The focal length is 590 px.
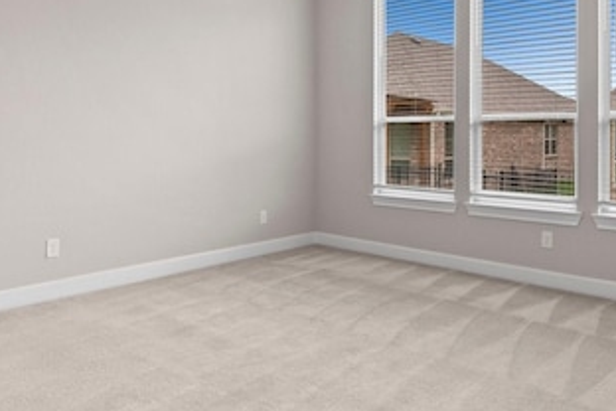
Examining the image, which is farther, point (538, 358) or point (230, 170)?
point (230, 170)

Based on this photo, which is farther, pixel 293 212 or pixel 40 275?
pixel 293 212

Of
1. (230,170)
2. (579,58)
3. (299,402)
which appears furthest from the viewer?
(230,170)

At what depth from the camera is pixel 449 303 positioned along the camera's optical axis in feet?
13.9

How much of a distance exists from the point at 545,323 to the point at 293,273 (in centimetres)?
212

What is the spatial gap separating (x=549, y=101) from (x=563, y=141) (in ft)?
1.09

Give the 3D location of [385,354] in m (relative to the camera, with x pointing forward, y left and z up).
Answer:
(3.30, -0.43, -0.80)

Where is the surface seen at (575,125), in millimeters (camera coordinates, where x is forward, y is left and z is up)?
(4399, -2063, 622)

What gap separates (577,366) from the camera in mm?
3110

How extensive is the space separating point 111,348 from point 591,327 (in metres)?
2.88

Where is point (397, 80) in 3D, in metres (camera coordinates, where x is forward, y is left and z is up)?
(5.60, -0.89, 1.24)

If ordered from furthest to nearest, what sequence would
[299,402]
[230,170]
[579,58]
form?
[230,170]
[579,58]
[299,402]

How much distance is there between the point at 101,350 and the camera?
134 inches

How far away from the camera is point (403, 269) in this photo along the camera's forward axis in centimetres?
523

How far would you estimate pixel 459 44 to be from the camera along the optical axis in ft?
16.5

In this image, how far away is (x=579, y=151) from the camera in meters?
4.38

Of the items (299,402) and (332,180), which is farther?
(332,180)

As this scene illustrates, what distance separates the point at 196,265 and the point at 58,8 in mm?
2394

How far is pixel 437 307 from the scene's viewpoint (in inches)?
163

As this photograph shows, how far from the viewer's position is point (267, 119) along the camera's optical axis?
5.81 metres

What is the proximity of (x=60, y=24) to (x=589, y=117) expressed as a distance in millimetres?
3972

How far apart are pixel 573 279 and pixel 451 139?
157 cm

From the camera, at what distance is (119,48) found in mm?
4567
